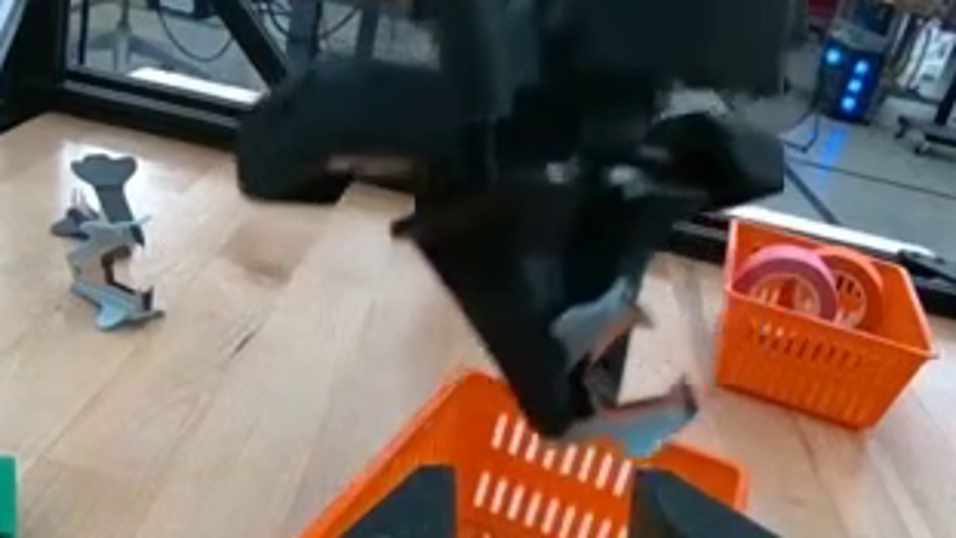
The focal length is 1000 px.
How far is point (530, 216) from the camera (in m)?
0.281
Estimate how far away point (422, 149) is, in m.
0.255
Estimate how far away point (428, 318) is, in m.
0.548
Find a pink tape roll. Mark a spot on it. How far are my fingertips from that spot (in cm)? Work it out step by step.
Where the fingertips would meet: pixel (555, 515), depth ≈ 10.9 cm
Pink tape roll: pixel (782, 275), depth ≈ 58.4 cm
Ahead = object depth - fingertip depth = 58.4 - 10.9 = 47.5 cm
Right of the fingertips ≈ 18.0 cm
Down from the fingertips ≈ -6.0 cm
Straight-line distance = √(ahead² + right² + down²) = √(47.5² + 18.0² + (-6.0)²) = 51.1 cm
